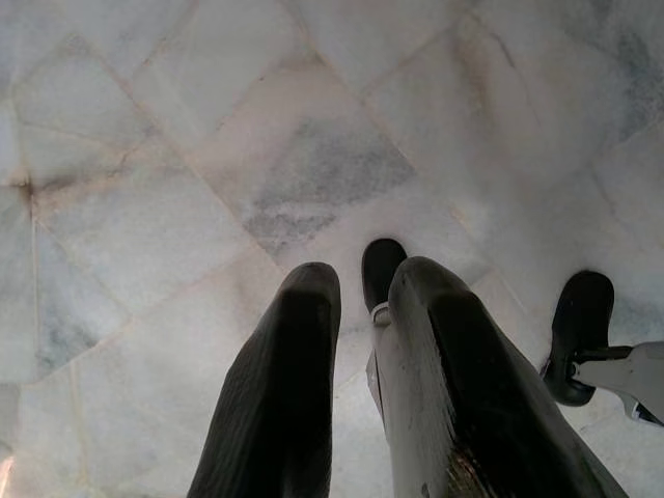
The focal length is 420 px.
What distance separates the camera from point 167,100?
2.146 ft

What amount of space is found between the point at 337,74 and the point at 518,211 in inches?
13.36

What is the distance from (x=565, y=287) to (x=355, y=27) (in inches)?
19.76

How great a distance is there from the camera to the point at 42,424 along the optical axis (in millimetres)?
700

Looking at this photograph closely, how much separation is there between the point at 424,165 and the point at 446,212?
7.7cm

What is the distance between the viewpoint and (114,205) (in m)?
0.671

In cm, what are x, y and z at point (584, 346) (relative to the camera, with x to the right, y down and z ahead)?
(34.9, 13.9, 58.7)

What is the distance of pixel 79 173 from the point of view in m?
0.671

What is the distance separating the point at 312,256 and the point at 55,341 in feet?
1.477

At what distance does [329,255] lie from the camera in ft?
2.135

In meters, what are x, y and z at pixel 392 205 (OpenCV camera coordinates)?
(0.087, -0.061, 0.640)

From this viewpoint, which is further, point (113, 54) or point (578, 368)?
point (113, 54)

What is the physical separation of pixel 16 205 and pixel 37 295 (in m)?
0.149

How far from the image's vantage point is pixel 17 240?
68.7 cm

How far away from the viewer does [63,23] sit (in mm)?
660

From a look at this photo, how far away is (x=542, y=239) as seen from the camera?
0.629 meters

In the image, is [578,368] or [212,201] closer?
[578,368]

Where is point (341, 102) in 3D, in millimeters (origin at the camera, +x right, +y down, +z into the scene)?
(10, -218, 637)

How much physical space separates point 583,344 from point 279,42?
24.61 inches

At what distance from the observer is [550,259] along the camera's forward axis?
630 mm
